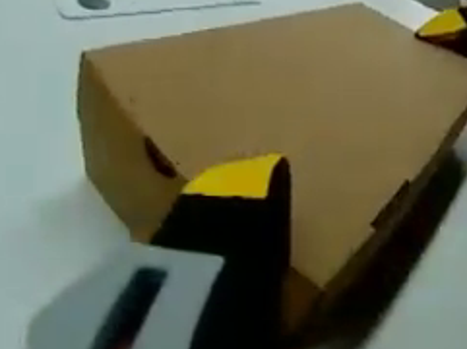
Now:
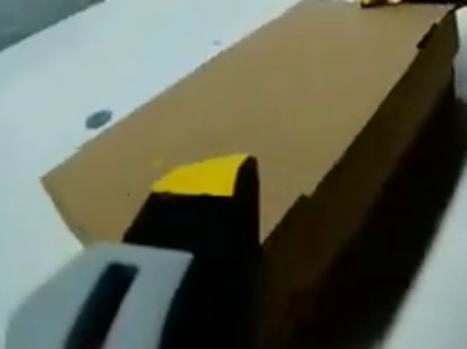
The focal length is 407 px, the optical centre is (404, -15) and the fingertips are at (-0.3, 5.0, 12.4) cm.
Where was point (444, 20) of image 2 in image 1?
out of view
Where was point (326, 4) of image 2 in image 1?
[378, 18]
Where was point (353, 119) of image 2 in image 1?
[413, 146]
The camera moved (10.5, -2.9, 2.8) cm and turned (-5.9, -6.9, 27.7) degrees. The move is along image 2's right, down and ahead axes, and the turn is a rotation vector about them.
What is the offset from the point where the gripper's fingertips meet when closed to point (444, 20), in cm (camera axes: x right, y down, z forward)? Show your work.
Same point in image 1: out of view, so can't triangulate
Depth: about 32.2 cm
Right of the camera = (x - centre x) * depth / focal length = (444 - 404) * 32.2 / 407 = 3.2 cm
Down from the camera = (y - centre y) * depth / focal length = (20 - (-15)) * 32.2 / 407 = 2.8 cm
Offset = (right, down, depth) - fingertips = (3.2, 2.8, 32.2) - (-0.3, 5.0, 12.4) = (3.5, -2.2, 19.8) cm
Between the fingers? no
